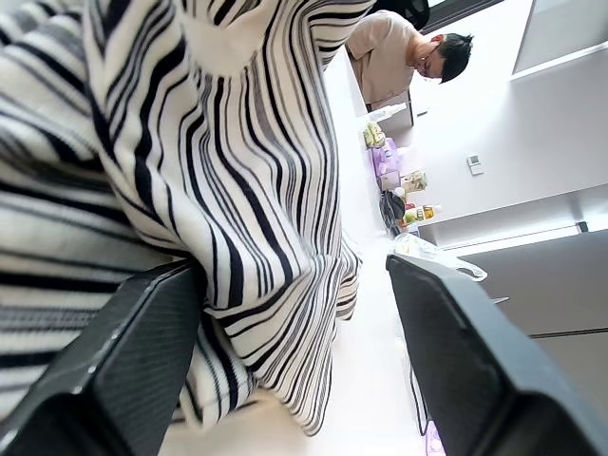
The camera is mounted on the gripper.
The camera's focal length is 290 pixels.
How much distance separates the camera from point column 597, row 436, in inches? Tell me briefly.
The estimated depth of point column 597, row 436 from the camera is 1.5 in.
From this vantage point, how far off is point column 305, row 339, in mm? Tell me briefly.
Point column 305, row 339 sits 151 mm from the camera.
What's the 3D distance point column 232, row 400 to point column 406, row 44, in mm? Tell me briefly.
Point column 406, row 44 lies at a distance from point column 232, row 400 of about 1634 mm.
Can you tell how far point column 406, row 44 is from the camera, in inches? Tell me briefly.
The estimated depth of point column 406, row 44 from the camera is 51.9 in.
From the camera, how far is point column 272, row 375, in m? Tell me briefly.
The range from the camera to point column 272, row 375 is 0.130 m.
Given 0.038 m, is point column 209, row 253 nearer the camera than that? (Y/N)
N
